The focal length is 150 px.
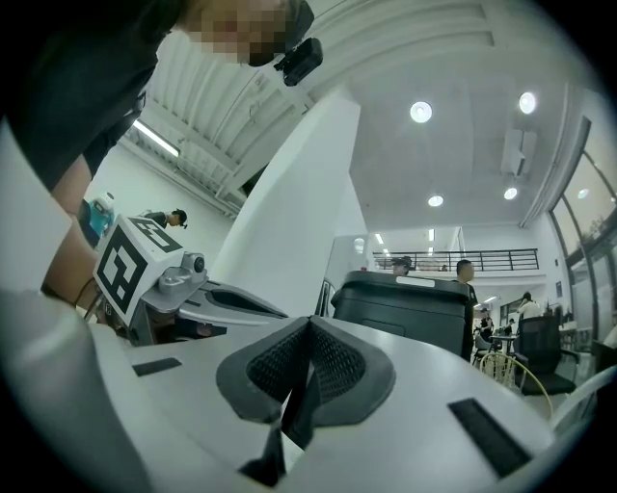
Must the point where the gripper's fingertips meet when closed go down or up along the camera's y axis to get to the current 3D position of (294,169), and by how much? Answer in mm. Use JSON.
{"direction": "up", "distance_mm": 245}

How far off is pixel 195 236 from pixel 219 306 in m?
3.868

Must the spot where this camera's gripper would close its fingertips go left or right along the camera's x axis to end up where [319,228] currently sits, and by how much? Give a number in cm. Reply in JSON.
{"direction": "right", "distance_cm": 3.6}

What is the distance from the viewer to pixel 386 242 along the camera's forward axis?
583.3 cm

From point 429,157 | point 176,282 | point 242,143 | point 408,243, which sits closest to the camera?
point 176,282

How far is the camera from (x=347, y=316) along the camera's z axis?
503 millimetres

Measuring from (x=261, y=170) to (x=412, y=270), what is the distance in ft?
18.395

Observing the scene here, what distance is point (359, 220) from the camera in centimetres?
290.1

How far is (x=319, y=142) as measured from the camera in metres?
0.431

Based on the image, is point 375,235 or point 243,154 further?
point 375,235

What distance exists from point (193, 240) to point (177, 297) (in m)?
3.855

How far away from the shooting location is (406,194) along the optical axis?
4250 mm

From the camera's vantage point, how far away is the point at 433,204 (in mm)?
4070

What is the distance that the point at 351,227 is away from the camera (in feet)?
8.525

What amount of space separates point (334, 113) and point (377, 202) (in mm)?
5133

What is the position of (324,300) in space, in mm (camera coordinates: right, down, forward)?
(99, 366, 930)

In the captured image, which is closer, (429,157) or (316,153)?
(316,153)

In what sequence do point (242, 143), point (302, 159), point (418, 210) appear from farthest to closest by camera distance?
point (418, 210) → point (242, 143) → point (302, 159)

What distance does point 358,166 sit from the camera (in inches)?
154.14

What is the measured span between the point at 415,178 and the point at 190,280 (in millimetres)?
5268

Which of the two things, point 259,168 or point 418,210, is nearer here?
point 259,168

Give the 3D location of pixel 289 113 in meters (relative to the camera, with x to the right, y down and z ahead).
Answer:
(-0.216, -1.456, 1.263)

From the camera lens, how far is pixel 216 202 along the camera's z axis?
308.2 cm

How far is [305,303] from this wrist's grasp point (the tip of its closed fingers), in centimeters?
26.2

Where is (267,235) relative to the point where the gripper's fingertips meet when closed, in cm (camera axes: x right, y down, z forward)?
(-7.5, -7.3, 17.3)

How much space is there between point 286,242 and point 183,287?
0.225 meters

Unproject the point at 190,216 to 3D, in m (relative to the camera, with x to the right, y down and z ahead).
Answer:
(-2.827, -0.707, 2.870)
